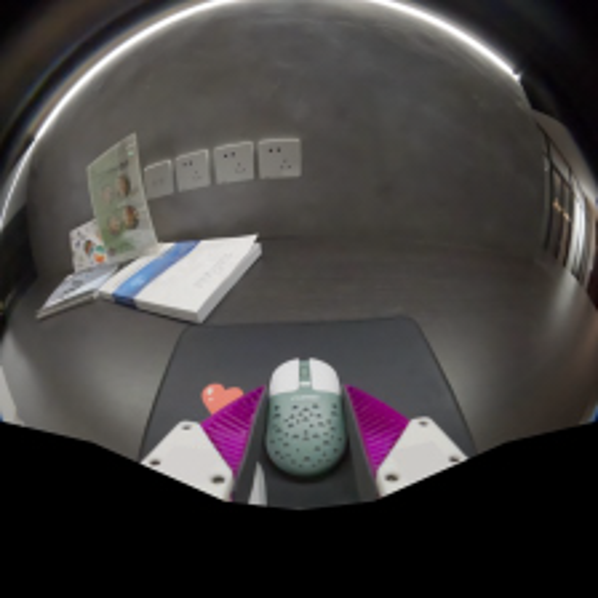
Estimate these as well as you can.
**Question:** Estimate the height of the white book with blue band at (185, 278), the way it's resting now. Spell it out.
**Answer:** four centimetres

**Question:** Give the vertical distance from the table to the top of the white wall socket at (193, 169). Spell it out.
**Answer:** twenty-three centimetres

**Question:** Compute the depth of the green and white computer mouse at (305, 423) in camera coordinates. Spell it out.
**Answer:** fourteen centimetres

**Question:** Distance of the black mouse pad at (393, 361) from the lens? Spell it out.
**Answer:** twenty-three centimetres

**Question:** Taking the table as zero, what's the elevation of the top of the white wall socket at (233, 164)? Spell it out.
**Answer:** twenty-three centimetres

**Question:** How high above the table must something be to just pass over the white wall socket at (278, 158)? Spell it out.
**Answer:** twenty-three centimetres

